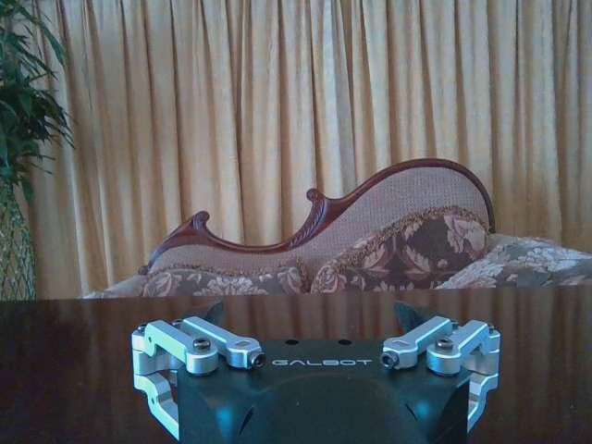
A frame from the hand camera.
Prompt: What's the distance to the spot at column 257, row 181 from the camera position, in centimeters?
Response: 230.6 cm

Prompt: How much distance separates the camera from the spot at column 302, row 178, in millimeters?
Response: 2241 mm

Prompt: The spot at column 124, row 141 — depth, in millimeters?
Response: 2339 mm

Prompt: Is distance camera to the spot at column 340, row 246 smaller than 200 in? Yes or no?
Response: yes

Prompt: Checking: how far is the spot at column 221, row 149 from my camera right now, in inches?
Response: 89.7 in

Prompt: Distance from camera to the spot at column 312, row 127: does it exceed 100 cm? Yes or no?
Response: yes

